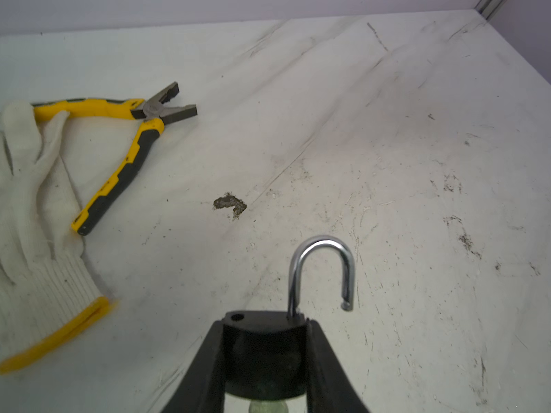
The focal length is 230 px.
Work out how much farther the point at (391, 176) lies from the camera than the point at (299, 224) does. 4.4 cm
Which is the closer of the two, the padlock at pixel (263, 350) or the point at (443, 317)? The padlock at pixel (263, 350)
What distance separates the point at (279, 392) from the camera? 8.5 cm
